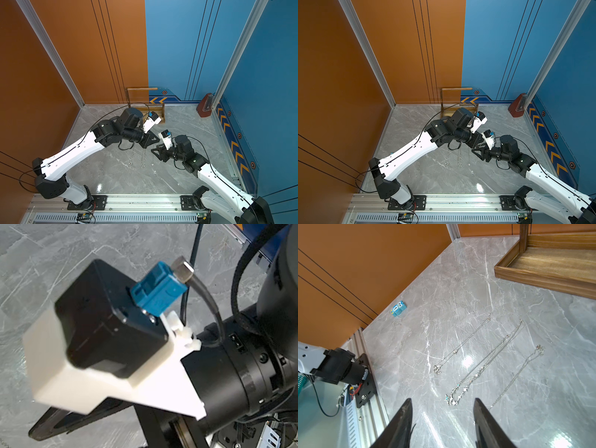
(1) Guess how far the point at <50, 359> is from the lens. Use meters. Return JSON.
Solution: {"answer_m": 0.113}
(2) In terms of depth, which comes first from the camera: the point at <288, 349> or the point at <66, 306>? Return JSON.
Solution: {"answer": "point at <66, 306>"}
(3) Does the point at <164, 282> or the point at <6, 424> sit farther from the camera? Return JSON.
Solution: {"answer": "point at <6, 424>"}
(4) How far off is the point at <35, 232> from the point at <66, 315> in meters? Return JSON.
Solution: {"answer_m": 0.372}
(5) Please compute the straight-line distance between the point at <164, 282> and the point at <66, 306>. Use meters. Return JSON.
Solution: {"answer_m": 0.038}
